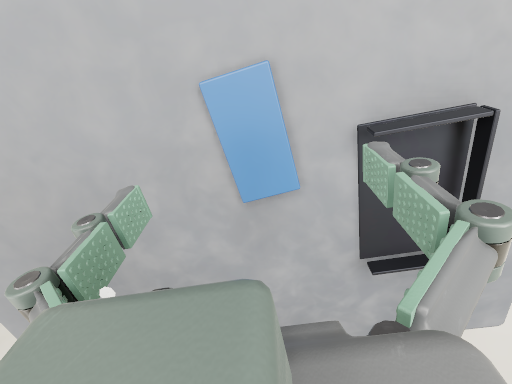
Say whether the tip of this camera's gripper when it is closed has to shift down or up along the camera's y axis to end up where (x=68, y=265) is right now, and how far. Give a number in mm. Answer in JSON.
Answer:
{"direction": "down", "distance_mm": 36}

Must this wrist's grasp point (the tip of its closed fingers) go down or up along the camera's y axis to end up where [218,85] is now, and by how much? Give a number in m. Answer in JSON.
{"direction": "up", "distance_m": 0.081}

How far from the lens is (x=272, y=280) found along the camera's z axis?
338mm

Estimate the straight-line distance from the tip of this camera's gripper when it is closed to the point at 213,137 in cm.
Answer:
9.6

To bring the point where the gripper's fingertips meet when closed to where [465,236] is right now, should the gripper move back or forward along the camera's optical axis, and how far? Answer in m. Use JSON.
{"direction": "back", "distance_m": 0.088}

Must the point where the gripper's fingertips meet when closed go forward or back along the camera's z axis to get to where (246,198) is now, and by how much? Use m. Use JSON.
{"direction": "forward", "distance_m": 0.102}

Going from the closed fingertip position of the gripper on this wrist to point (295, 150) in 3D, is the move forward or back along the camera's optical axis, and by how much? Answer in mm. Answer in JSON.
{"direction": "forward", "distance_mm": 83}

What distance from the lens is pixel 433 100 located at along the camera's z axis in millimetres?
233

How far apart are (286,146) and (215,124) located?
6.6 centimetres

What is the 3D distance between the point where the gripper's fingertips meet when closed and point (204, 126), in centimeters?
10.0

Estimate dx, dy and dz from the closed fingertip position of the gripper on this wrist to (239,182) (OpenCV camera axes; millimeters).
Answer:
(-12, -3, 93)

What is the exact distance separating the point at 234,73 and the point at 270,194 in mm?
115

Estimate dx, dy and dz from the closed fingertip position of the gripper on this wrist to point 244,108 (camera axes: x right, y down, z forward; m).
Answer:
(-0.006, -0.065, 0.059)

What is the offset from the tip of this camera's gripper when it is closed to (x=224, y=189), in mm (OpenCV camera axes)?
(-28, 4, 104)

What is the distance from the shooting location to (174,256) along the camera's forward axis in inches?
12.59

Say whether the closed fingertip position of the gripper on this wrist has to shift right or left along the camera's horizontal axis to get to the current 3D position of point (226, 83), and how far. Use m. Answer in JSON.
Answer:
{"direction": "left", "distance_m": 0.020}

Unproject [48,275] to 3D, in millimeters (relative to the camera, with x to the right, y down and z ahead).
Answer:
(-81, 33, 107)

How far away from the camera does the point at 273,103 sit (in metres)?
0.229

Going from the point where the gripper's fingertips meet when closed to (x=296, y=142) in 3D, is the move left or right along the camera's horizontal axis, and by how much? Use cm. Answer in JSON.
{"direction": "right", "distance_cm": 4.1}

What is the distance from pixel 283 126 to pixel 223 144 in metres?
0.056
